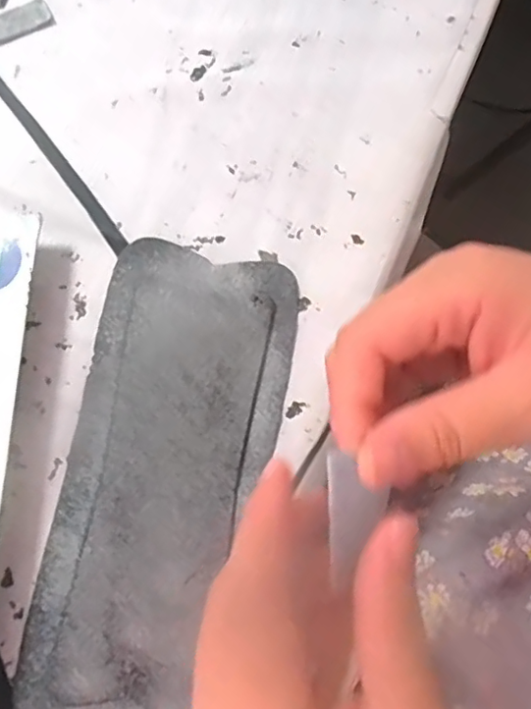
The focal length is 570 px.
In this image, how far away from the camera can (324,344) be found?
0.970 feet

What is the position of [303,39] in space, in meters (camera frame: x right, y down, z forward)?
(0.023, -0.187, 0.333)

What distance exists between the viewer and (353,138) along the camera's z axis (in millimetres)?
320

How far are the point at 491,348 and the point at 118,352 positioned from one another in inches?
7.09

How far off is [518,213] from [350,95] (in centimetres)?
100.2

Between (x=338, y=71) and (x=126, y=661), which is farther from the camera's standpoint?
(x=338, y=71)

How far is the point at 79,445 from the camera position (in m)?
0.281

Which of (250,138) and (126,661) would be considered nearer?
(126,661)

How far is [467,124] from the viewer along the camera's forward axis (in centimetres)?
91.8

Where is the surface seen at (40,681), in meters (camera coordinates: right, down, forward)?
(-0.098, 0.142, 0.256)

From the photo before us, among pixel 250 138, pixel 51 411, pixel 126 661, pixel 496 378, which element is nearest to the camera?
pixel 496 378

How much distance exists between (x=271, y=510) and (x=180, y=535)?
10.4 cm

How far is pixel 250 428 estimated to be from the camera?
28.3 centimetres

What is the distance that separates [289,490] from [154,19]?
293mm

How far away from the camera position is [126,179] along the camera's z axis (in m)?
0.310

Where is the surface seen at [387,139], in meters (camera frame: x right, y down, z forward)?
(0.069, -0.121, 0.321)

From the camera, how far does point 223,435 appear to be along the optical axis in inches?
11.03

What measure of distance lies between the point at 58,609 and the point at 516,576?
0.214 m

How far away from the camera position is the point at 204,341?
0.953ft

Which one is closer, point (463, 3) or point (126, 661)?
point (126, 661)

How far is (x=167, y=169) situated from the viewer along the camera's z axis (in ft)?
1.025

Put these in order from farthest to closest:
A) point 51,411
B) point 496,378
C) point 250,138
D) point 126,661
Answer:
point 250,138 → point 51,411 → point 126,661 → point 496,378

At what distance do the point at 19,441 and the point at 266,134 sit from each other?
0.686 ft
